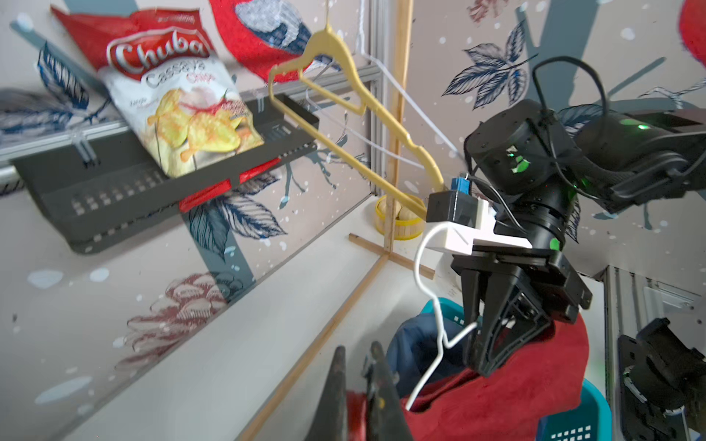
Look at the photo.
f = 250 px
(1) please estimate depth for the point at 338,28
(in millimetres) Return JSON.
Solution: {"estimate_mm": 661}
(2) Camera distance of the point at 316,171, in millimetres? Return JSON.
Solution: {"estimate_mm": 793}
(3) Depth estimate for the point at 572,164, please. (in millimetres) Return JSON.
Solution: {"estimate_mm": 231}
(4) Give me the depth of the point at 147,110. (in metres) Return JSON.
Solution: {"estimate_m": 0.340}
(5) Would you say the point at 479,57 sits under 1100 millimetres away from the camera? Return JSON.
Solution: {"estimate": true}
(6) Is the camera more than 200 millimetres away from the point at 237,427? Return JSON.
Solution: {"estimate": true}
